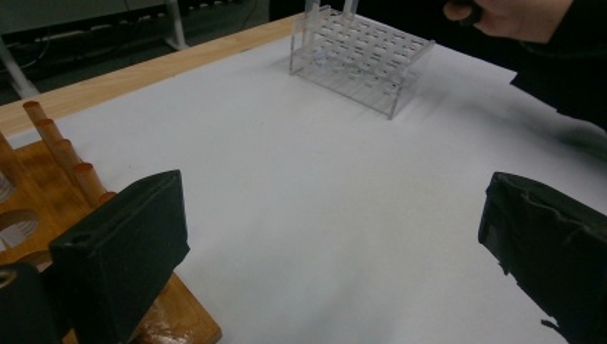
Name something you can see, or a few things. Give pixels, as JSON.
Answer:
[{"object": "clear rack", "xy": [358, 49]}]

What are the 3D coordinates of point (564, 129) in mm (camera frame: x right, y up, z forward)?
(328, 54, 387)

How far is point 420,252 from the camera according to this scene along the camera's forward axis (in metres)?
0.245

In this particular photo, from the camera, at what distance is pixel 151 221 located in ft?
0.229

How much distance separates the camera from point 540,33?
0.322 meters

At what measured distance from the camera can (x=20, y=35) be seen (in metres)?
1.567

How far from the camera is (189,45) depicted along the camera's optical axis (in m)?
1.821

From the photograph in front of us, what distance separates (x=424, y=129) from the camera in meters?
0.364

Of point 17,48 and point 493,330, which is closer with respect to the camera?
point 493,330

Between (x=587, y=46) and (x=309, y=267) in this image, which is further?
(x=587, y=46)

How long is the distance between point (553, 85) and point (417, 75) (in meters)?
0.151

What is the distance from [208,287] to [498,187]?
19.0 centimetres

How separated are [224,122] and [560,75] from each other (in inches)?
14.89

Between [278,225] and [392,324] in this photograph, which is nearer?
[392,324]

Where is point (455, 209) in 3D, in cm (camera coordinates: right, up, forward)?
(13.8, -3.4, 28.0)

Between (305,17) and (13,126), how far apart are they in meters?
0.348

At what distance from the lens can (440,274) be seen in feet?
0.765

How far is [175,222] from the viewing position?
8.0cm
